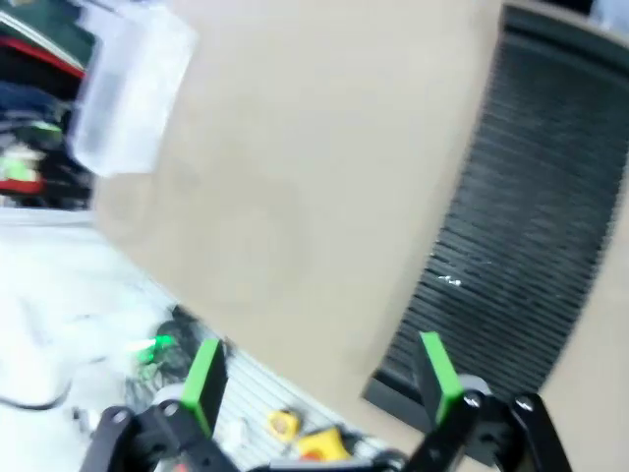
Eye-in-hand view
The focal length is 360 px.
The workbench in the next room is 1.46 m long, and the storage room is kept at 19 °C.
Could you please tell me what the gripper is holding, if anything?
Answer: Nothing
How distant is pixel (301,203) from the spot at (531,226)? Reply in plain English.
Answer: The distance of the spot at (531,226) from pixel (301,203) is about 28.2 cm.
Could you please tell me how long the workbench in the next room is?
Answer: 1.46 m
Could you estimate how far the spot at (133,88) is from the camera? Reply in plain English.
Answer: The spot at (133,88) sits 49.5 cm from the camera.
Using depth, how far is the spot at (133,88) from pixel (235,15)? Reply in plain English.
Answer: The Euclidean distance from the spot at (133,88) to pixel (235,15) measures 22.1 cm.
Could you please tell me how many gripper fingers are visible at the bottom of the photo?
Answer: There are two gripper fingers.
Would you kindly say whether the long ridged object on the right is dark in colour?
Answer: Yes, it is.
